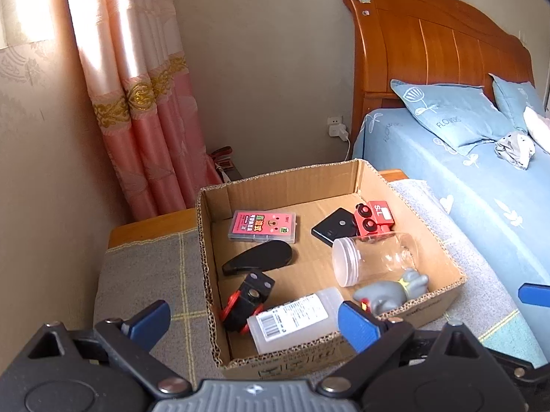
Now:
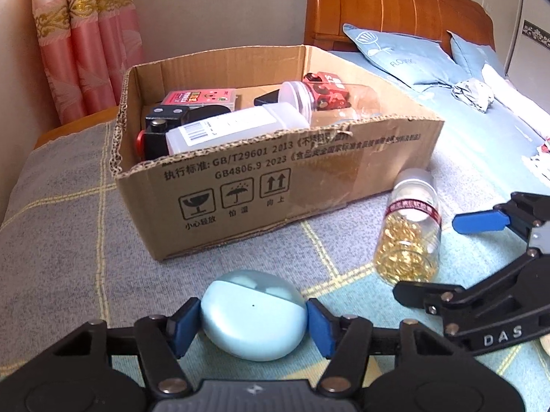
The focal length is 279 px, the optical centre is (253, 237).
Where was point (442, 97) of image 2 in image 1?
[486, 157]
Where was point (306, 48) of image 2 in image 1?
[359, 162]
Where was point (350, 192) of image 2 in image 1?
hidden
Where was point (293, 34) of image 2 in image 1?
[342, 89]
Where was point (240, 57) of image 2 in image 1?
[299, 178]
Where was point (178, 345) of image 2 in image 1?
on the gripper
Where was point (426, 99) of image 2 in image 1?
[470, 165]
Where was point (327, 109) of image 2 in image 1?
[374, 242]
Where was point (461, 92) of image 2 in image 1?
[503, 150]
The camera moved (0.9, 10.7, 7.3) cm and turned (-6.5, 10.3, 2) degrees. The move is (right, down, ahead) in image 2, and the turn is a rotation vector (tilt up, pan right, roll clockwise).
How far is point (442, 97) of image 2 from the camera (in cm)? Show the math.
In image 1: (486, 157)
Lens distortion: too large to triangulate
Depth ≈ 73.4 cm
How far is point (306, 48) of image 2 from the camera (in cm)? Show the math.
In image 1: (359, 162)
Lens distortion: too large to triangulate
Depth ≈ 32.5 cm
